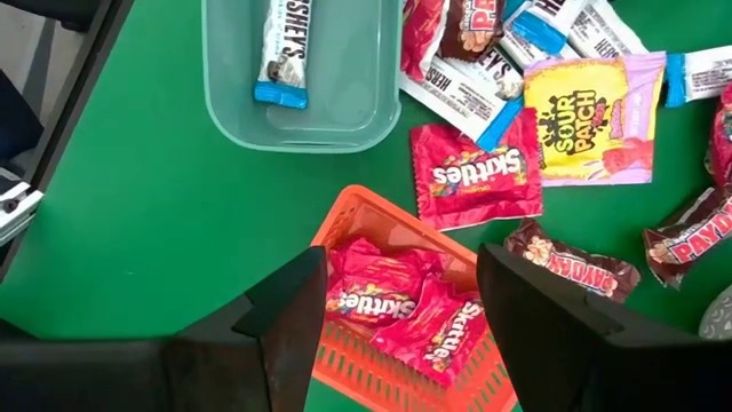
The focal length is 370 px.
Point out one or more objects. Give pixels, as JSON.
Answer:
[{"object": "orange tray", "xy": [399, 229]}]

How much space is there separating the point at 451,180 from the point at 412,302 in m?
0.09

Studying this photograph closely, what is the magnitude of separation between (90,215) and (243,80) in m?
0.16

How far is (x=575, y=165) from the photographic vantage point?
9.65 inches

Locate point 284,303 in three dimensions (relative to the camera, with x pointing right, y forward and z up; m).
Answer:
(-0.015, 0.071, -0.018)

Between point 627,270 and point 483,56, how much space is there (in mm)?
171

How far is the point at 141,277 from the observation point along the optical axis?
276 mm

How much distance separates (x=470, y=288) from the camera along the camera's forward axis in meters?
0.26

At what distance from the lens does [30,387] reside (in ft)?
0.12

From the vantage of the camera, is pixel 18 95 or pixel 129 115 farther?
pixel 18 95

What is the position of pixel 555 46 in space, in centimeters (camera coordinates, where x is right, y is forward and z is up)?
(11.9, 22.8, 9.9)

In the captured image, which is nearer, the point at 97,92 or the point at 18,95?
the point at 97,92

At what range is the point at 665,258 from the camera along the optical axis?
240 mm

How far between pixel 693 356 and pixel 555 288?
3.2 cm

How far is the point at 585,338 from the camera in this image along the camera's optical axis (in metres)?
0.06

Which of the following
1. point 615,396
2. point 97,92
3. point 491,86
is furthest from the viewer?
point 97,92

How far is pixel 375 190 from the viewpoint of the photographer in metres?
0.26

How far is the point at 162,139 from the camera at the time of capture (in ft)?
0.85
